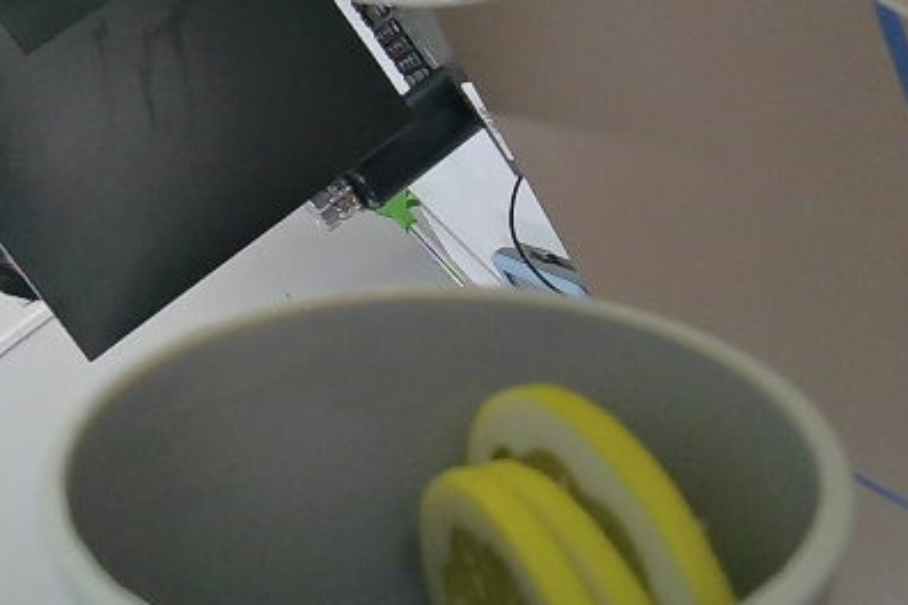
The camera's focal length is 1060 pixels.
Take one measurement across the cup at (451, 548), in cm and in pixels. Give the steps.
Physical span ≈ 7.5 cm
Endpoints: (56, 548), (842, 548)
Span in the image = 842 - 56 = 786 px
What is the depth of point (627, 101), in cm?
61.0
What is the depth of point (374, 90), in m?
0.840
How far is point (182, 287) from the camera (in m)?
0.793
